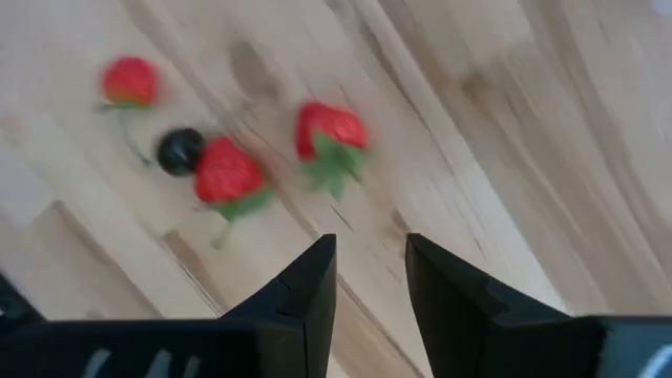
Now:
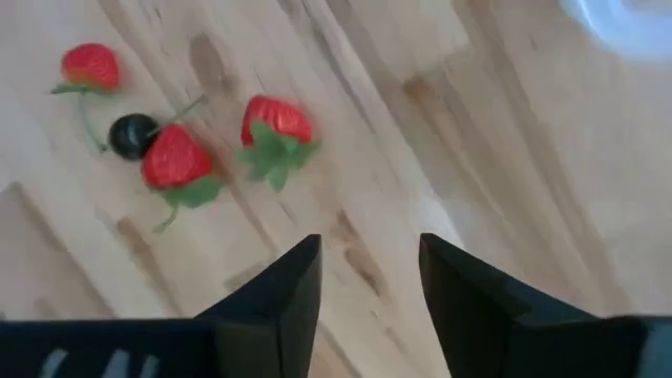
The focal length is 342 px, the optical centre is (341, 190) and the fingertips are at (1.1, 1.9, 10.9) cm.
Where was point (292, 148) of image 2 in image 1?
[355, 157]
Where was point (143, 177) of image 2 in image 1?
[194, 194]
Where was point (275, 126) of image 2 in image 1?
[337, 136]
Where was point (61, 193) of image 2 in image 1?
[105, 209]
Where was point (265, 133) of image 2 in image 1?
[327, 145]
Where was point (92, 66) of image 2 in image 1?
[135, 83]
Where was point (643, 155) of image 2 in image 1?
out of view
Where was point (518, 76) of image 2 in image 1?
[584, 63]
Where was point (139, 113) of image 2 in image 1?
[184, 128]
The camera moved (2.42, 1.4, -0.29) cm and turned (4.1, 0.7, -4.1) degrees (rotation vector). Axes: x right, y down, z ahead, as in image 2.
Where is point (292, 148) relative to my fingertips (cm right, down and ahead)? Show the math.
Same point in image 1: (355, 157)
Lens distortion: small
Without the rotation = (355, 157) rotated by (-4.1, -0.7, 4.1) degrees = (352, 182)
Shift in x = 352 - 292 = 60 px
Pixels from centre = 352 - 341 = 11 px
Depth = (focal length · move right - pixels from centre · move ahead) / shift = (342 · 2.42 - 11 · (-0.29)) / 60 = (827.64 - (-3.19)) / 60 = 830.83 / 60 = 13.8 cm
Right of the camera = (x - centre x) · depth / focal length = (292 - 341) · 13.8 / 342 = -2.0 cm
Down from the camera = (y - centre y) · depth / focal length = (148 - 190) · 13.8 / 342 = -1.7 cm
Offset = (right, down, depth) - fingertips = (-2.0, -1.7, 13.8) - (1.1, 1.9, 10.9) = (-3.1, -3.6, 2.9) cm
Would the fingertips close on that exact spot? no
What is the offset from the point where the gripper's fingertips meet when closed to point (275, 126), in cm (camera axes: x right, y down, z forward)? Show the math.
Same point in image 1: (337, 136)
Lens distortion: small
Without the rotation = (337, 136) rotated by (-4.1, -0.7, 4.1) degrees = (336, 161)
Shift in x = 336 - 275 = 61 px
Pixels from centre = 336 - 341 = -5 px
Depth = (focal length · move right - pixels from centre · move ahead) / shift = (342 · 2.42 - (-5) · (-0.29)) / 61 = (827.64 - 1.45) / 61 = 826.19 / 61 = 13.5 cm
Right of the camera = (x - centre x) · depth / focal length = (275 - 341) · 13.5 / 342 = -2.6 cm
Down from the camera = (y - centre y) · depth / focal length = (126 - 190) · 13.5 / 342 = -2.5 cm
Offset = (right, down, depth) - fingertips = (-2.6, -2.5, 13.5) - (1.1, 1.9, 10.9) = (-3.7, -4.4, 2.6) cm
Would the fingertips close on that exact spot? no
